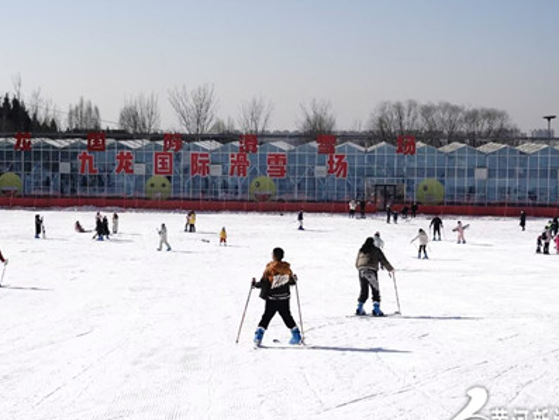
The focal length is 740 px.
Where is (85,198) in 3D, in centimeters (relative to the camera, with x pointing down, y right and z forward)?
(-86, -1414, 5320)

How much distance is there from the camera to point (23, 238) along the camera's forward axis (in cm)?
2934

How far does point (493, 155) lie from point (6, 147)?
122 ft

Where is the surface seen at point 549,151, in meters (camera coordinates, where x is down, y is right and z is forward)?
(-4.18, 19.08, 54.17)

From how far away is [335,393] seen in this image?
26.4ft

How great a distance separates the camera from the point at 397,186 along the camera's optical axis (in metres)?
55.8

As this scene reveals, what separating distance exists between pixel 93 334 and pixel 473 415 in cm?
598

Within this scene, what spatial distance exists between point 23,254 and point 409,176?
36954 mm

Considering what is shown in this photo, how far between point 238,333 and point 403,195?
46.2m

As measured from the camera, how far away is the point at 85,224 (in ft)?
122

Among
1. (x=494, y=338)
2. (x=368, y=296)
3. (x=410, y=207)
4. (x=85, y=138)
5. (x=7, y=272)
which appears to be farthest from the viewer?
(x=85, y=138)

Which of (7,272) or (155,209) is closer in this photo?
(7,272)

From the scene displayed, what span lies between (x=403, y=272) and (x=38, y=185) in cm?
4361

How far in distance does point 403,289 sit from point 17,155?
4730cm

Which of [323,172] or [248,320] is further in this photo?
[323,172]

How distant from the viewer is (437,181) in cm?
5541

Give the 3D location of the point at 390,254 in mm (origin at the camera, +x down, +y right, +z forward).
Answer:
(1532, 3845, 26324)

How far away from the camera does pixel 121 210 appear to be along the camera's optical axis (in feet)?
160

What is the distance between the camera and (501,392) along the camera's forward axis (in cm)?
810

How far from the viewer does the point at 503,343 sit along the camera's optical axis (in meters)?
10.6

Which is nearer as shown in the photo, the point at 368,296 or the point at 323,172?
the point at 368,296

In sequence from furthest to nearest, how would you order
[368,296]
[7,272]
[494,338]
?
[7,272] → [368,296] → [494,338]

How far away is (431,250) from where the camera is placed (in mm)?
28056
